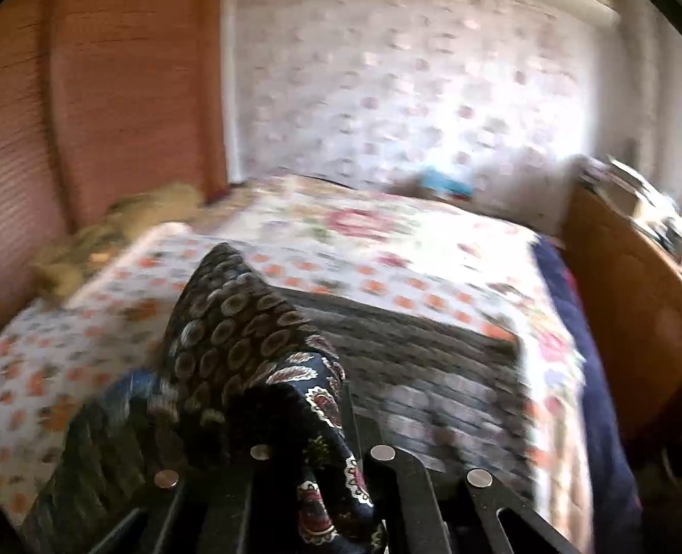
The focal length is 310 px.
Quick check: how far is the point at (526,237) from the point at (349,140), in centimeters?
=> Best guess: 119.4 centimeters.
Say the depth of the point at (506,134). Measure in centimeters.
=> Approximately 153.0 centimeters.
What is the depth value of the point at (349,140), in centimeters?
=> 185.6 centimeters, roughly.
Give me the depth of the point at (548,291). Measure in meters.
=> It's roughly 0.908 meters from the lens.
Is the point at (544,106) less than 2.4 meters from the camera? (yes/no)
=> yes
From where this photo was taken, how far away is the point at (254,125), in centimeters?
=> It's 195.6 centimeters away.
